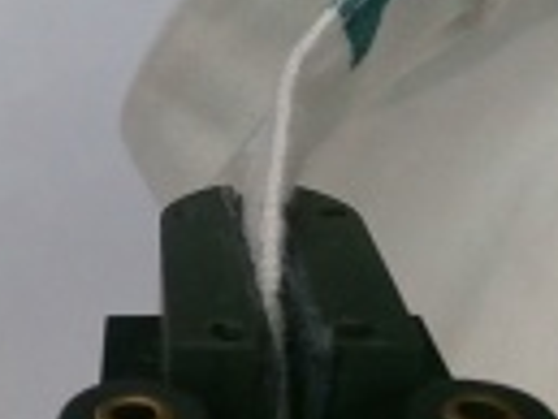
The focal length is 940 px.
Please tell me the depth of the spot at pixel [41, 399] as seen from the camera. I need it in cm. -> About 25.6 cm
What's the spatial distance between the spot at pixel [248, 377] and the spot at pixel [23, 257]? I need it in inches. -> About 8.2 in
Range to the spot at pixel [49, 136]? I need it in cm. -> About 29.3 cm
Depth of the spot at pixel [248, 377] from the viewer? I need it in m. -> About 0.080 m
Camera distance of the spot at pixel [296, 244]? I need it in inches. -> About 3.8 in
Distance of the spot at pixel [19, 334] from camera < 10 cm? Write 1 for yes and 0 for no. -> 0
